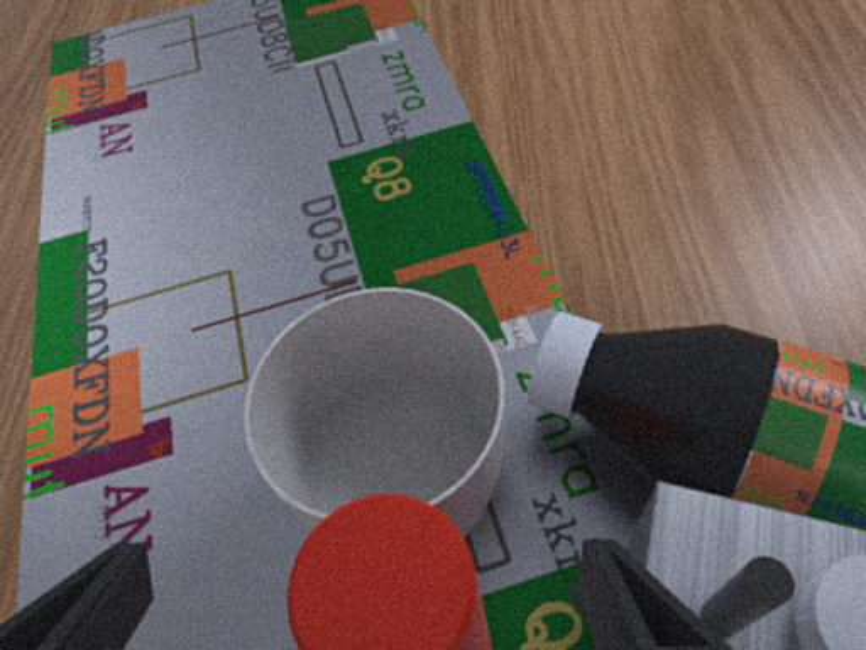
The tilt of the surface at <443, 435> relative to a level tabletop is 0°.
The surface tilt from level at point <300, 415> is 84°.
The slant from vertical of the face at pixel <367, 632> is 90°.
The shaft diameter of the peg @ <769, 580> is 0.7 centimeters.
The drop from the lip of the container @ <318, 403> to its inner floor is 4.8 centimeters.
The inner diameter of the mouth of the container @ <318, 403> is 6.6 centimeters.
